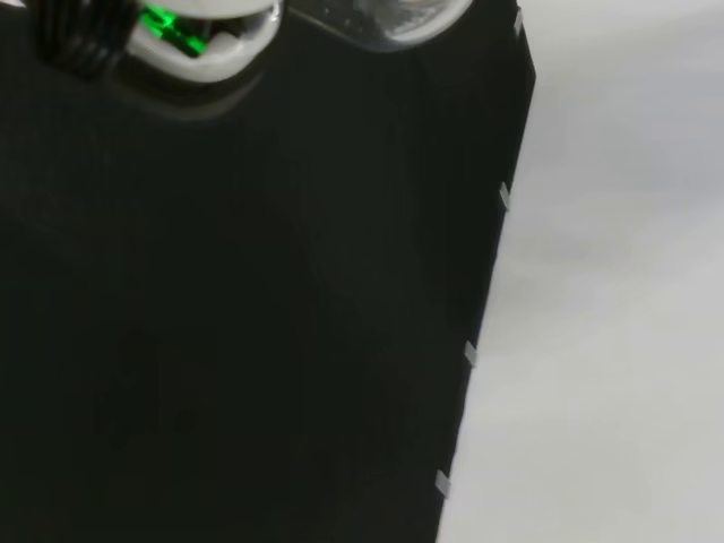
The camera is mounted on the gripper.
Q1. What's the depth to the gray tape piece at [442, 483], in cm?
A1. 81.8cm

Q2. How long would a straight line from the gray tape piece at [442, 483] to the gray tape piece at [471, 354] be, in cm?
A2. 17.3cm

